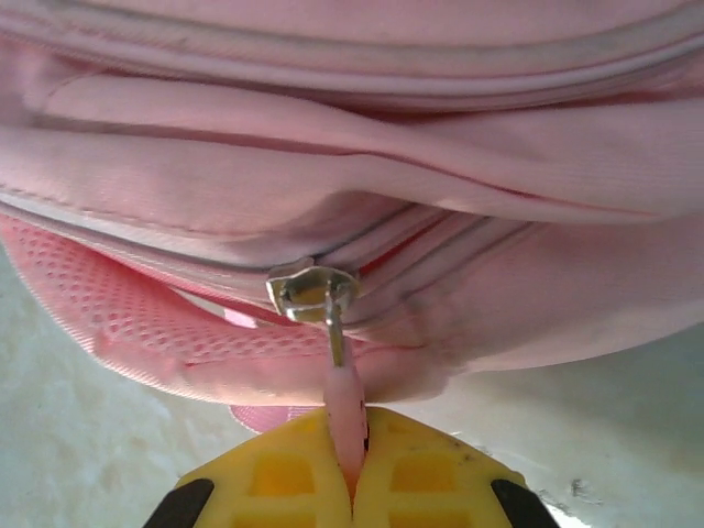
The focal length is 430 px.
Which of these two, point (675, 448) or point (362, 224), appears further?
point (675, 448)

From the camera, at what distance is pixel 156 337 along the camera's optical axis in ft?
0.32

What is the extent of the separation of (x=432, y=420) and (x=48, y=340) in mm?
222

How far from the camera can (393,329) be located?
9.2cm

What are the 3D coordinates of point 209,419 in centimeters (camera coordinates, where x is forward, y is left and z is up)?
(19.8, 6.6, -6.9)

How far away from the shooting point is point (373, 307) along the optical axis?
8.9 cm

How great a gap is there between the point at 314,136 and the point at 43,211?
49 mm

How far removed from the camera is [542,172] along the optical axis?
69 millimetres

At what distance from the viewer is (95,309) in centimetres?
9.7

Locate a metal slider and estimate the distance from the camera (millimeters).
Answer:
(310, 293), 78 millimeters

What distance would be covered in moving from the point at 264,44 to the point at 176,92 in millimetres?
16

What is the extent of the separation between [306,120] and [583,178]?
0.04 metres

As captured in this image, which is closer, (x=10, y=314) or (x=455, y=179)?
(x=455, y=179)

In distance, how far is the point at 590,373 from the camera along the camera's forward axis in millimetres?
139

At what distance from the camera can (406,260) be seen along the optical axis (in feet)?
0.28

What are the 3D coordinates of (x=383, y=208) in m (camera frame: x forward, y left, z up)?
(0.076, -0.005, 0.010)

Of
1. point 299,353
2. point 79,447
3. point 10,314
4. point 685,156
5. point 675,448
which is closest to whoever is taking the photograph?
point 685,156

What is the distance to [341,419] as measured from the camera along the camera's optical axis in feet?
0.25
